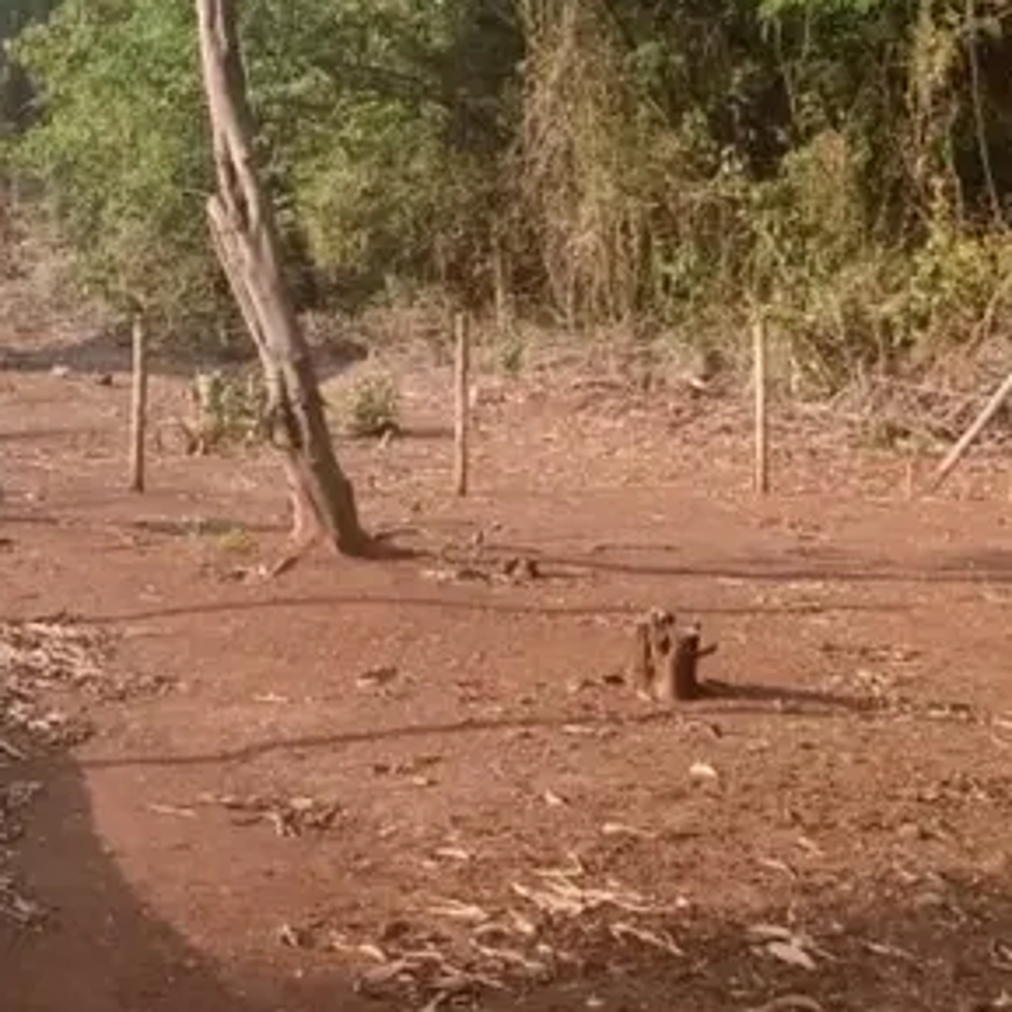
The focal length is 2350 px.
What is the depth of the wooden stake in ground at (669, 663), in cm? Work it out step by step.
Edges: (671, 612), (671, 704)
True span ≈ 29.3 cm
Span in the image = 704 − 612 = 92 px
Distance from the camera = focal length × true span ÷ span in the image = 2350 × 29.3 ÷ 92 = 748.4 cm
